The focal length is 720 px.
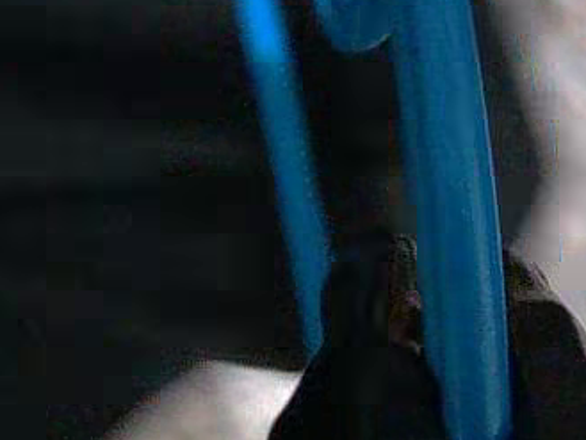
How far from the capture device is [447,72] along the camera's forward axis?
66 millimetres

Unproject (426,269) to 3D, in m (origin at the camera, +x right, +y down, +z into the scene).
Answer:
(0.013, 0.005, 0.067)

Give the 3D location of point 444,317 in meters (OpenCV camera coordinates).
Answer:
(0.014, 0.009, 0.066)

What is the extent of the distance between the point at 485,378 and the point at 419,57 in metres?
0.030

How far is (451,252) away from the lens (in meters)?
0.066

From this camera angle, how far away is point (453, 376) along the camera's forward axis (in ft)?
0.212

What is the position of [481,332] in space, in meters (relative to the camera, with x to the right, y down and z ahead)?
(0.018, 0.011, 0.065)

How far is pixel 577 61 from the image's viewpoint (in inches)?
26.82

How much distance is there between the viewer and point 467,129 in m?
0.066

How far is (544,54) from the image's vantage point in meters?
0.703

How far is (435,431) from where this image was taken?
0.061 meters

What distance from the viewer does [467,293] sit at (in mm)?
66

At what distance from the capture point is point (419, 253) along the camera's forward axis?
6.8cm
